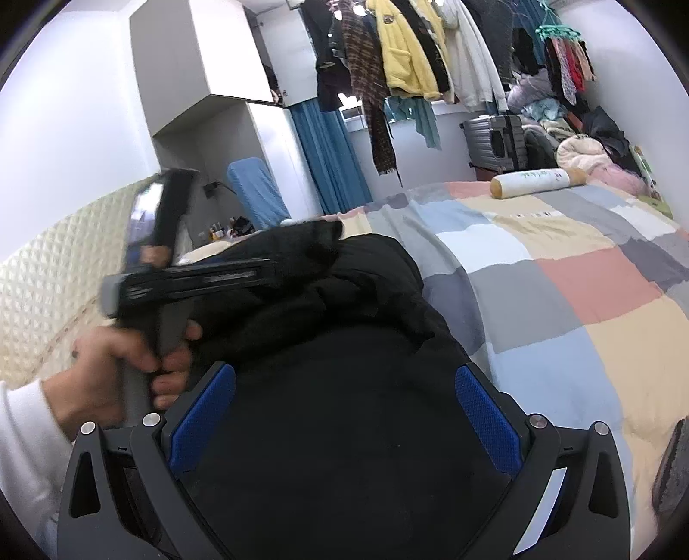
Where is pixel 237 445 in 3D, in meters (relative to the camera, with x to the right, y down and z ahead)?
(-0.097, 0.148, 0.202)

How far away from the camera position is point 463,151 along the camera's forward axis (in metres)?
1.860

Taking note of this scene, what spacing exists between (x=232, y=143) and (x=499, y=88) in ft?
4.825

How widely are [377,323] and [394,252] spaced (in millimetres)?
98

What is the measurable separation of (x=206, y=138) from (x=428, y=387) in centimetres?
172.4

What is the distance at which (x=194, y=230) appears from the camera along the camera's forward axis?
1283 millimetres

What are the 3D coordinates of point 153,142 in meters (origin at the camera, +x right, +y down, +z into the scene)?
(-1.002, -0.769, 0.983)

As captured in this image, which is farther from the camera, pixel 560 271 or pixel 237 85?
pixel 237 85

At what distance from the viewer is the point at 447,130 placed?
1.789m

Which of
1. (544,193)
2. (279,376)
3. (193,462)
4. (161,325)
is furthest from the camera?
(544,193)

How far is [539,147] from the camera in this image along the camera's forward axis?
1.199m

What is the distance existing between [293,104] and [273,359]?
2.082m

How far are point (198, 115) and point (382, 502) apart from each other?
1612mm

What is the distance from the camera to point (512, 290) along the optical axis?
12.72 inches

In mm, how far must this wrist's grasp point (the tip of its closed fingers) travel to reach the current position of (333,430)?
116

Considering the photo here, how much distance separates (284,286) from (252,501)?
0.738ft

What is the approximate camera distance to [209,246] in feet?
3.139

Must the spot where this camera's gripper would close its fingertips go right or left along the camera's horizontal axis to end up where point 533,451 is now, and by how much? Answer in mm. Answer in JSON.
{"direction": "right", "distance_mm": 54}

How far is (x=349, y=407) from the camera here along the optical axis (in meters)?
0.227

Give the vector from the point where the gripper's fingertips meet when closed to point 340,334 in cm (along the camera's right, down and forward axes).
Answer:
(-0.2, 1.9, 18.3)

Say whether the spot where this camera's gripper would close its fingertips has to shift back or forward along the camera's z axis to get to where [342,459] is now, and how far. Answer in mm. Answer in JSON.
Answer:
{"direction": "forward", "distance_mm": 50}

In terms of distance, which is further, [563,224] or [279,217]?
[279,217]

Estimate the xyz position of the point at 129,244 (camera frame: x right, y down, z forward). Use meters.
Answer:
(-0.157, -0.032, 0.148)

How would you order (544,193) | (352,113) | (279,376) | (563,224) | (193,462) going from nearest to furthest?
(193,462)
(279,376)
(563,224)
(544,193)
(352,113)

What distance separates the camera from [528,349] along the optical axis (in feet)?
0.767

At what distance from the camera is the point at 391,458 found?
17.1 centimetres
